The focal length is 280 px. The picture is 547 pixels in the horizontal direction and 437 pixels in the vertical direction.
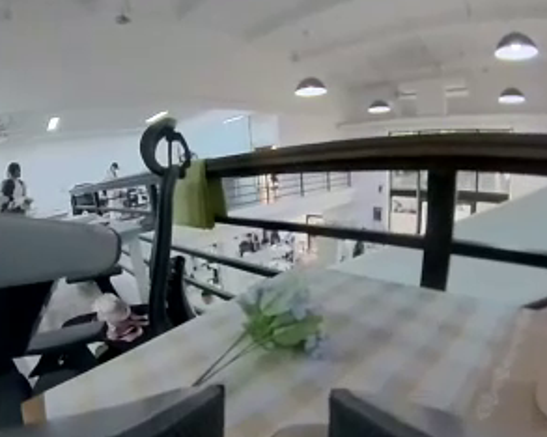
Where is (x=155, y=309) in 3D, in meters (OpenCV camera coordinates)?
(-0.332, 0.249, 0.727)

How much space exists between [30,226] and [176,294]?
86.8cm

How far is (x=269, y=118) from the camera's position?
19.058 ft

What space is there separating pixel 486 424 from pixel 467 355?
4.44 inches

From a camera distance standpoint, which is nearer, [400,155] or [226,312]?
[226,312]

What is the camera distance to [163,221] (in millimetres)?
685

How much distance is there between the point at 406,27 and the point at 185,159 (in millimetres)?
5190

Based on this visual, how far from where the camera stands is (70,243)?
0.382 ft

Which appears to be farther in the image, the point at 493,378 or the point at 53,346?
the point at 53,346

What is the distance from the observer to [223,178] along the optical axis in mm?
1031

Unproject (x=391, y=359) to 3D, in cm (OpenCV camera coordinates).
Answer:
(14.9, 17.5, 31.0)

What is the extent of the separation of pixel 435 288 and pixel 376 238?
0.618 ft

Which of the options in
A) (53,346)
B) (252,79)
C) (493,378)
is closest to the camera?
(493,378)

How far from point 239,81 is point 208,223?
480.4 centimetres

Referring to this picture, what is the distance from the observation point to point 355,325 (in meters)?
0.392

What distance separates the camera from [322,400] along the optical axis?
260 mm

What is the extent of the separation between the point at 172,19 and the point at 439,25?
14.303 feet

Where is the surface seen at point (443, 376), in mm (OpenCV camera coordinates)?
(199, 179, 265)

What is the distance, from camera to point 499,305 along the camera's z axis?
0.384m

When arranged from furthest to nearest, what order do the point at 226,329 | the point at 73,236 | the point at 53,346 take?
the point at 53,346, the point at 226,329, the point at 73,236

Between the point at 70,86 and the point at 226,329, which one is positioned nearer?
the point at 226,329

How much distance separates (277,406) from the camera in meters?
0.258

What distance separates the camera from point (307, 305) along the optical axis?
0.327 m
